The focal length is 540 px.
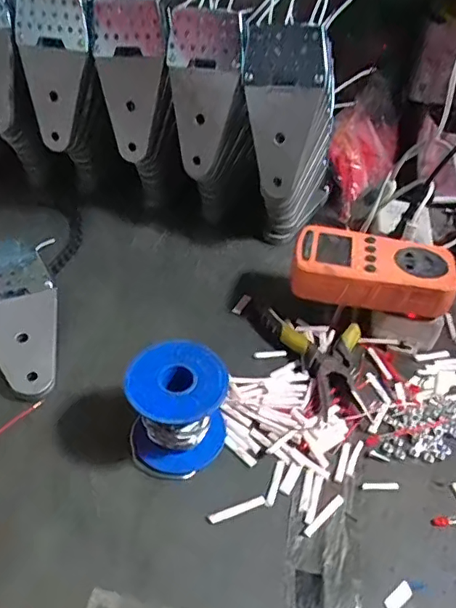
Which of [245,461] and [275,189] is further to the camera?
[275,189]

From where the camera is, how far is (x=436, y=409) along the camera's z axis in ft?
1.318

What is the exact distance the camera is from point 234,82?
1.491 feet

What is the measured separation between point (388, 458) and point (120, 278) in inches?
10.88

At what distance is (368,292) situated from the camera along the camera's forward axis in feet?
1.389

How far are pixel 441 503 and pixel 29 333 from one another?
31.5 cm

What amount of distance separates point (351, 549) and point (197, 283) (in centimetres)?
26.7

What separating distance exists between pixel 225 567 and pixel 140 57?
41.1 centimetres

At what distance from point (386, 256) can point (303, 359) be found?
10.7 centimetres

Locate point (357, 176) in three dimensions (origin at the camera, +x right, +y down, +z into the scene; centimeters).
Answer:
(14.1, -13.9, 59.0)

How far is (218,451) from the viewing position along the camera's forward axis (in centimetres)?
36.4

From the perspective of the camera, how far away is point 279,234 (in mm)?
546

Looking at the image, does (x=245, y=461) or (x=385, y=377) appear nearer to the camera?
(x=245, y=461)

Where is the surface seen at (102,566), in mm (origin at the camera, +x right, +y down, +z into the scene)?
(-71, 149, 304)

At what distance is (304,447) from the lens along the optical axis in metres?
0.371

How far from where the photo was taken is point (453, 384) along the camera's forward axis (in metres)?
0.425

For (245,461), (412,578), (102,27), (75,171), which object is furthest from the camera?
(75,171)

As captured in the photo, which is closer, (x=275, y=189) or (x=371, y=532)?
(x=371, y=532)

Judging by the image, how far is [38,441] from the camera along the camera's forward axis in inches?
14.25

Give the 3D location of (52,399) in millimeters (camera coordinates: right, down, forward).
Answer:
(-125, 69, 385)

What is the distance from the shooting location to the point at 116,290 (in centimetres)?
48.3

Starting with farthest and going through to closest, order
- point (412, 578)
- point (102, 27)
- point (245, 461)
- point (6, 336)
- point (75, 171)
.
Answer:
1. point (75, 171)
2. point (102, 27)
3. point (6, 336)
4. point (245, 461)
5. point (412, 578)

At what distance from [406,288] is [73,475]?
275 millimetres
